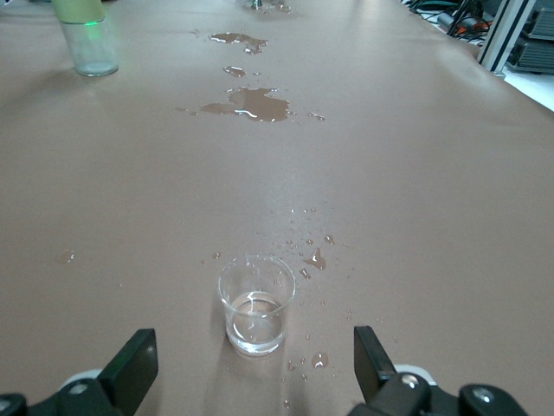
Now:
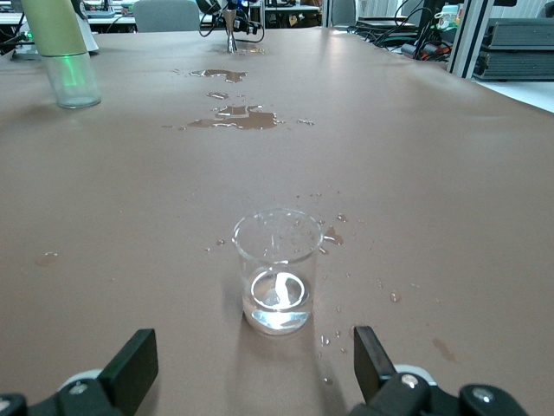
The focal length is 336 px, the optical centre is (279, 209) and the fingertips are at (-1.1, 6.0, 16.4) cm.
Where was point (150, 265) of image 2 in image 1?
[152, 272]
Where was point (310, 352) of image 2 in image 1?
[276, 375]
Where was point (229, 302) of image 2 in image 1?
[217, 318]
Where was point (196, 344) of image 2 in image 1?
[185, 356]
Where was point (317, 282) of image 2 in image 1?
[293, 308]
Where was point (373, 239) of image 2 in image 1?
[353, 266]
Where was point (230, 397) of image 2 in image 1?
[207, 408]
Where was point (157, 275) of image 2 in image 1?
[158, 283]
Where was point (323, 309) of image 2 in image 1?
[294, 335]
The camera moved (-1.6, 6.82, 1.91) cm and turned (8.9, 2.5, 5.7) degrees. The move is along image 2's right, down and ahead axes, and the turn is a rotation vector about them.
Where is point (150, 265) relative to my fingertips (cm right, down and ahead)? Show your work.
Match in image 1: (152, 272)
Lens distortion: small
Without the rotation = (152, 272) rotated by (-8.9, -2.5, -5.7) degrees = (139, 344)
Parallax in y = 344 - 265 = 79 px
Pixels from centre = 344 - 209 = 135 px
Depth = (focal length * move down - pixels from centre * move ahead) / parallax = (336 * 6.82 - 135 * 1.91) / 79 = (2291.52 - 257.85) / 79 = 2033.67 / 79 = 25.7 cm
Right of the camera = (x - centre x) * depth / focal length = (150 - 279) * 25.7 / 336 = -9.9 cm
Down from the camera = (y - centre y) * depth / focal length = (265 - 209) * 25.7 / 336 = 4.3 cm
From the fingertips = (right, down, depth) - fingertips = (-9.9, 4.3, 25.7) - (-1.1, 6.0, 16.4) = (-8.8, -1.7, 9.3) cm
If I closed now, would that point be between the fingertips? no
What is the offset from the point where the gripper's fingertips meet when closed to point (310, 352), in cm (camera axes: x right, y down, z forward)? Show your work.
Match in image 1: (276, 375)
Lens distortion: small
Without the rotation = (276, 375) rotated by (-8.9, -2.5, -5.7) degrees = (281, 446)
Parallax in y = 446 - 352 = 94 px
Pixels from centre = 446 - 209 = 237 px
Depth = (focal length * move down - pixels from centre * move ahead) / parallax = (336 * 6.82 - 237 * 1.91) / 94 = (2291.52 - 452.67) / 94 = 1838.85 / 94 = 19.6 cm
Right of the camera = (x - centre x) * depth / focal length = (310 - 279) * 19.6 / 336 = 1.8 cm
Down from the camera = (y - centre y) * depth / focal length = (352 - 209) * 19.6 / 336 = 8.3 cm
From the fingertips = (right, down, depth) - fingertips = (1.8, 8.3, 19.6) - (-1.1, 6.0, 16.4) = (2.9, 2.3, 3.2) cm
If I closed now, would that point be between the fingertips? no
